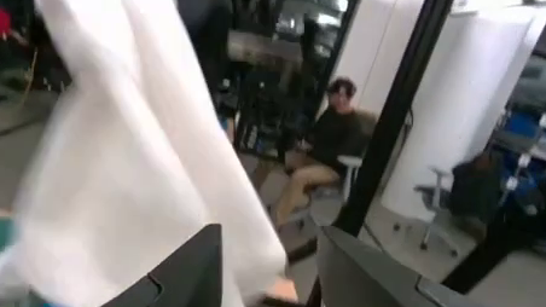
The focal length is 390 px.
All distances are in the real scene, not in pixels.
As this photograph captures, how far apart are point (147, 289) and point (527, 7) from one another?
4.87m

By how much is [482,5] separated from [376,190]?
4062 mm

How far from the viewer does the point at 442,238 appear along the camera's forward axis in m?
4.51

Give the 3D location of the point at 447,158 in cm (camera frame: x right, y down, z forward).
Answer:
(190.2, 6.8, 445.9)

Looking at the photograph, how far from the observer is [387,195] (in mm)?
4784

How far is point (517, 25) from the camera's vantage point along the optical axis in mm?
4123

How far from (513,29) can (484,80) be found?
1.726ft

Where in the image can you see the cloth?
(129, 161)

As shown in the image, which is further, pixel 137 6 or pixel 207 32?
pixel 207 32

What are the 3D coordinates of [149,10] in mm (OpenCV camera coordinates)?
(-46, -53, 144)

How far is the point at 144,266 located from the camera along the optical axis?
5.29 inches

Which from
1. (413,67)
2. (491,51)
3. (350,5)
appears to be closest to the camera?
(413,67)

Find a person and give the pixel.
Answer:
(327, 137)

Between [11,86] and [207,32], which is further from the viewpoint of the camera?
[11,86]

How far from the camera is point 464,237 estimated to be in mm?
4589

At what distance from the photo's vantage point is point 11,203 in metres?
2.46

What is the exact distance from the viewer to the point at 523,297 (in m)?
3.51

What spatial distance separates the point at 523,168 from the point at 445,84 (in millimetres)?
1294

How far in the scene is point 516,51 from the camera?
13.759 ft
